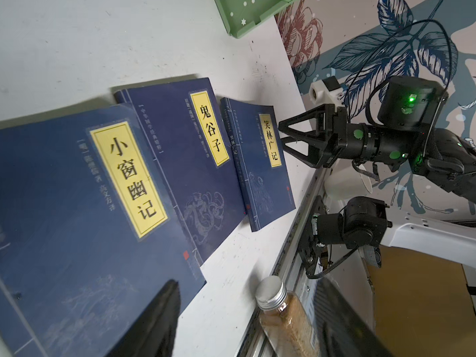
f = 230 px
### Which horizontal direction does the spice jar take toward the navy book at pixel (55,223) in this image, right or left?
left

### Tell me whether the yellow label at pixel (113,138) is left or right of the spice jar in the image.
left

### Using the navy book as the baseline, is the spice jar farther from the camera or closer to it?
farther

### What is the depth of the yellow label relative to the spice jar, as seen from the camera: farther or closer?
closer

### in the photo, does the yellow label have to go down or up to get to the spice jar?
down

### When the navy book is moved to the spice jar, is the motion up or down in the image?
down

